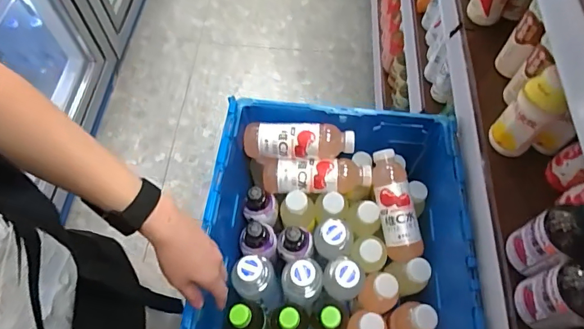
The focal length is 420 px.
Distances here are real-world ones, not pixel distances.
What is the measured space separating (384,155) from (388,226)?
131mm

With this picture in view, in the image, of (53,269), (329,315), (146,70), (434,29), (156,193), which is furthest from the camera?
(146,70)

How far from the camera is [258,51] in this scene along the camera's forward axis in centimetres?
186.6

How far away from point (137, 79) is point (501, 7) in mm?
1432

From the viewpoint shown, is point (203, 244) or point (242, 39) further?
point (242, 39)

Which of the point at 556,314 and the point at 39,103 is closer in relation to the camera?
the point at 39,103

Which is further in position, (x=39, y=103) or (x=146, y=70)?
(x=146, y=70)

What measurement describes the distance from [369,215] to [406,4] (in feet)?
3.18

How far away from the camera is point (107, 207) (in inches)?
17.78

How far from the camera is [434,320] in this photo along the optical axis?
0.67 m

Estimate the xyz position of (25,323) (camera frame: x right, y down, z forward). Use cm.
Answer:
(-18.9, 11.3, 32.3)

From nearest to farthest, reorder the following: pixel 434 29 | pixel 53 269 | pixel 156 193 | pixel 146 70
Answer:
pixel 53 269 → pixel 156 193 → pixel 434 29 → pixel 146 70

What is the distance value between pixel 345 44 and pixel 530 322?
1542 millimetres

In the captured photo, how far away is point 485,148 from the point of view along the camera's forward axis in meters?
0.73

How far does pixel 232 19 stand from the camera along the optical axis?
77.26 inches

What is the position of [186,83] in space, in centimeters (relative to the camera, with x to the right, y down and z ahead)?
(-41.6, -32.5, 171.6)

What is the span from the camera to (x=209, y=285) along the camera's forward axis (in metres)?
0.52

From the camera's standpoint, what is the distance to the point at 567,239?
503mm

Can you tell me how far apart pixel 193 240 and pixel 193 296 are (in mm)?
82

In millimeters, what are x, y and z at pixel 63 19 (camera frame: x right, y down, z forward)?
(-731, -469, 1412)

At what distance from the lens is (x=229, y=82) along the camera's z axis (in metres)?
1.78

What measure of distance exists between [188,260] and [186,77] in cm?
136.0

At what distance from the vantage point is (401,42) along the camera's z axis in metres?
1.42
